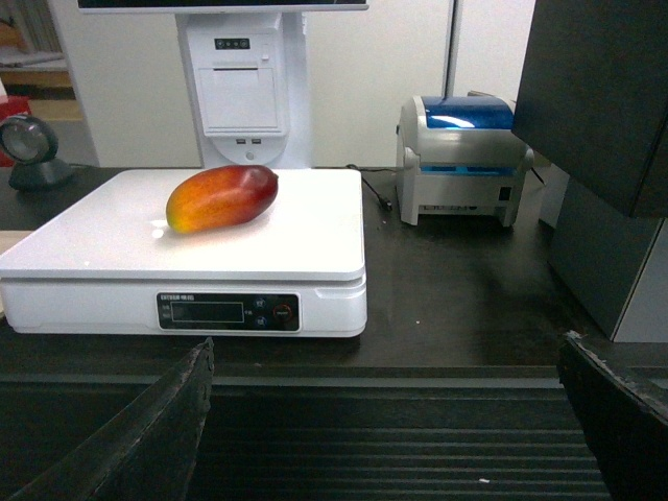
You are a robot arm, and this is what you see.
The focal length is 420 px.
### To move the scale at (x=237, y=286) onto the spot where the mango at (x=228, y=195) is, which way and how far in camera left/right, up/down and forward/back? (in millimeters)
19 to the left, 88 up, 39 forward

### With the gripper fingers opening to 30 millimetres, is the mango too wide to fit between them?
yes

